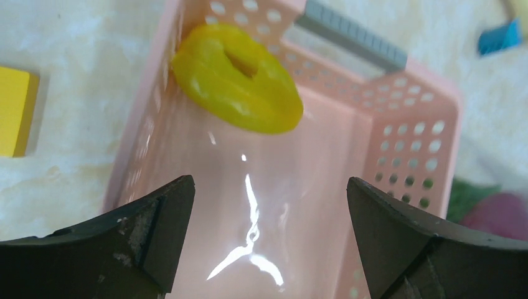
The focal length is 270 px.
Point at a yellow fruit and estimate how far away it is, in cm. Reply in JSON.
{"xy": [240, 80], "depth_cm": 16.2}
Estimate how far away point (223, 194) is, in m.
0.210
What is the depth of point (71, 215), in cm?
17.2
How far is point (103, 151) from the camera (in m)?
0.179
